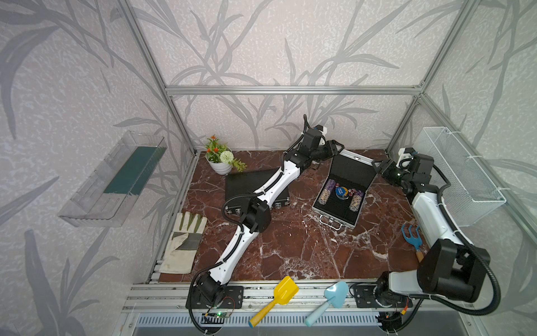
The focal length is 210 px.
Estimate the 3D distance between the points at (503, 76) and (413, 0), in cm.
39.3
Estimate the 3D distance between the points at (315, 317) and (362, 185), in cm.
58.5
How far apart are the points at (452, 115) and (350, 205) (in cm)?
54.6
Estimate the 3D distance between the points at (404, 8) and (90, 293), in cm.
139.5
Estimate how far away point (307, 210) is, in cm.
98.1
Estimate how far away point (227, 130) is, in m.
1.163
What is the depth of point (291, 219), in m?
0.954
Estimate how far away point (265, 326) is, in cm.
69.9
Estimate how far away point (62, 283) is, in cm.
53.7
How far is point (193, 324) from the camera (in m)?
0.688
